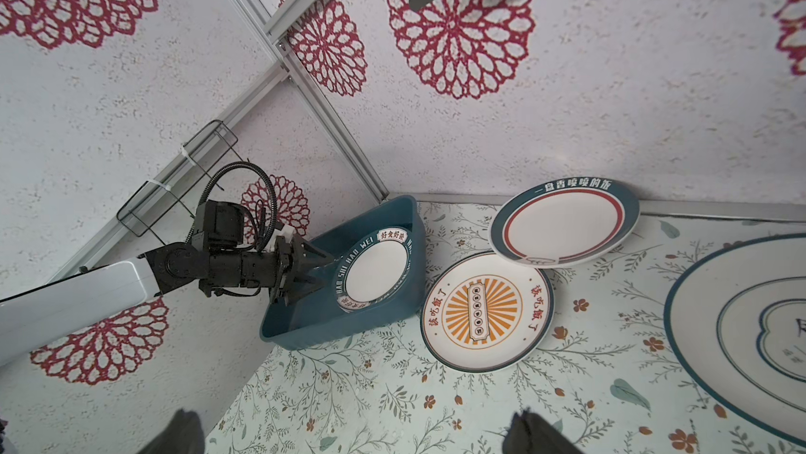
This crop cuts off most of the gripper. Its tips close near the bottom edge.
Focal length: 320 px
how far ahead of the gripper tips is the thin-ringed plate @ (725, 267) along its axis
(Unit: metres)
Approximately 0.204 metres
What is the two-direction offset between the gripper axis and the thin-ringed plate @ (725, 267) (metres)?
0.355 metres right; 0.067 metres down
